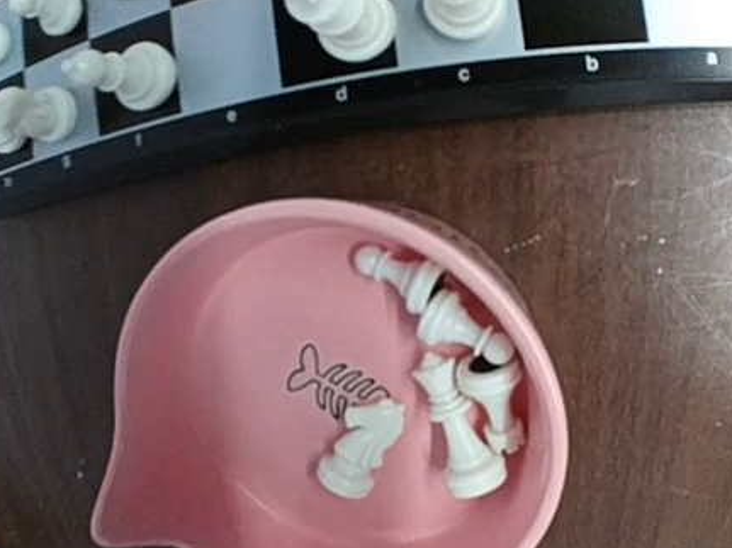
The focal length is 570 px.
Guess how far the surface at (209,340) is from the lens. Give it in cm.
17.5 cm
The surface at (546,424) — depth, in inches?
5.1 in
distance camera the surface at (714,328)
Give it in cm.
14.6 cm
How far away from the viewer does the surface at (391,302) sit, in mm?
158 mm
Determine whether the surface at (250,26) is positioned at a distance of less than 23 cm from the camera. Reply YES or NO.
YES
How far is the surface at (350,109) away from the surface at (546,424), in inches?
3.7 in
